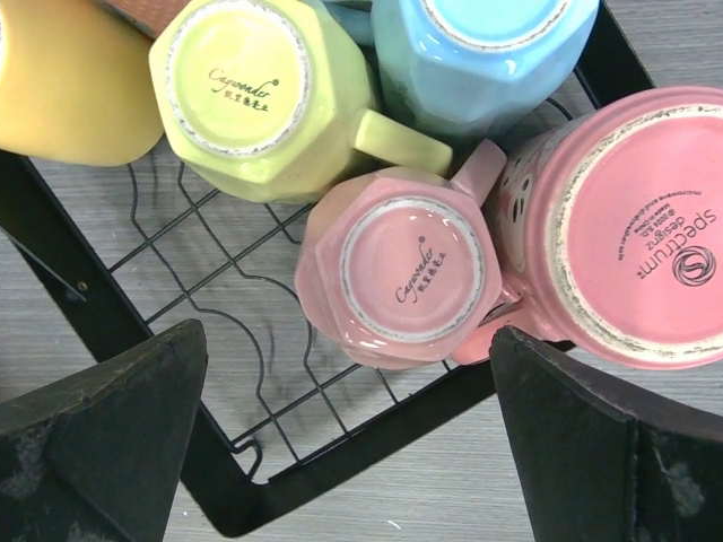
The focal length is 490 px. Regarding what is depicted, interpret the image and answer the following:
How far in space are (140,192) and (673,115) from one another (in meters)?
0.26

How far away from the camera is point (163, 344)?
0.12 metres

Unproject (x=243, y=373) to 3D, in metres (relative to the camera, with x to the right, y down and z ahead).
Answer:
(-0.073, 0.063, 0.301)

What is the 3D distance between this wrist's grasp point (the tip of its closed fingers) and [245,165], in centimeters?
6.6

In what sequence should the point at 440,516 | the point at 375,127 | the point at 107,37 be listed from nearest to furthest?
1. the point at 375,127
2. the point at 107,37
3. the point at 440,516

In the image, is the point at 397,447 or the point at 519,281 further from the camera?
the point at 397,447

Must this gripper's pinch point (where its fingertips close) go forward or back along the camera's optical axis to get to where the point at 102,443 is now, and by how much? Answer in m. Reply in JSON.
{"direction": "back", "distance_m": 0.061}

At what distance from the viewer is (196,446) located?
0.27m

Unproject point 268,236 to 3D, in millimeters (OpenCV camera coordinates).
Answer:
(-53, -20, 278)

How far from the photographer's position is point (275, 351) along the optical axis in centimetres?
29.5

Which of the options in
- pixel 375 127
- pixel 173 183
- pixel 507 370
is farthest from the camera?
pixel 173 183

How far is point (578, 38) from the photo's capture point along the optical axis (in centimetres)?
15.3

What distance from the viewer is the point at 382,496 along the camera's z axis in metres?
0.32

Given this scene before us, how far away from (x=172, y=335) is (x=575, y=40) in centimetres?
14.8

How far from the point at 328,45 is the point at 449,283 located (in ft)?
0.29

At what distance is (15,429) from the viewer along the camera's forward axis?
68mm

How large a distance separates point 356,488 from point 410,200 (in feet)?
0.78

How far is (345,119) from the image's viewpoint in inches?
6.90

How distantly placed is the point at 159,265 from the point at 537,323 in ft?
0.72

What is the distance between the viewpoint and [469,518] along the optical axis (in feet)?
1.03

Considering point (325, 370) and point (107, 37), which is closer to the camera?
point (107, 37)

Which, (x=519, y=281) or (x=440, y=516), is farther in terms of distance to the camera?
(x=440, y=516)

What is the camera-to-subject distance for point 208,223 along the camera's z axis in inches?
11.21

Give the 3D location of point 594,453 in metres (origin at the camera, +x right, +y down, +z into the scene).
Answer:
(0.041, 0.032, 0.086)

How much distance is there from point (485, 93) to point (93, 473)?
0.491 feet

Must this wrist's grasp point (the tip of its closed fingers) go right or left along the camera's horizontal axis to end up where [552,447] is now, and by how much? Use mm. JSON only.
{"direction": "right", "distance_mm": 45}

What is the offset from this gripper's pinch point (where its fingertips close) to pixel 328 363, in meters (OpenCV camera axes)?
(-0.016, 0.036, 0.144)
